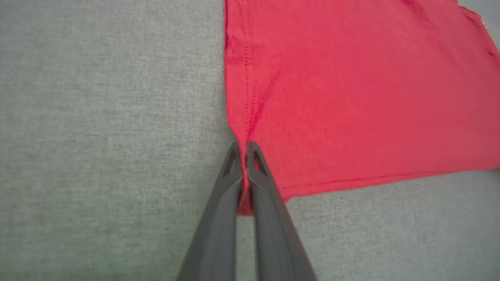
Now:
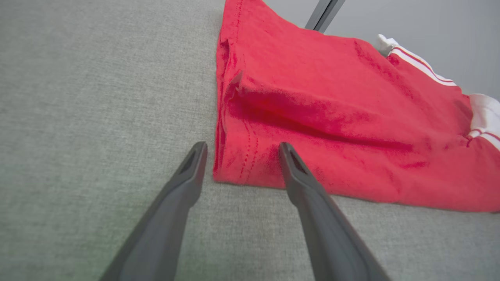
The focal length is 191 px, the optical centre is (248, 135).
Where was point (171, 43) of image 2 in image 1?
out of view
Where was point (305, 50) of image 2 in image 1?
out of view
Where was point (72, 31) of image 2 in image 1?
out of view
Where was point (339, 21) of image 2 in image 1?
out of view
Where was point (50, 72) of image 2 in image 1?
out of view
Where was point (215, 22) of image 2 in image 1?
out of view
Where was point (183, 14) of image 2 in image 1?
out of view
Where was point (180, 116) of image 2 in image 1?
[196, 9]
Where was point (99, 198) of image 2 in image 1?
[145, 68]
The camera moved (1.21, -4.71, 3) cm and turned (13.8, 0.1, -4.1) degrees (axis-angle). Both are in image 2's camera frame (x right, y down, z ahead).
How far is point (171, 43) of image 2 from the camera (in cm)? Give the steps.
In image 1: out of view, so can't triangulate
Depth ≈ 16.2 cm
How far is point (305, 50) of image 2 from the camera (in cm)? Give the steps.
In image 1: out of view, so can't triangulate
Depth ≈ 21.8 cm
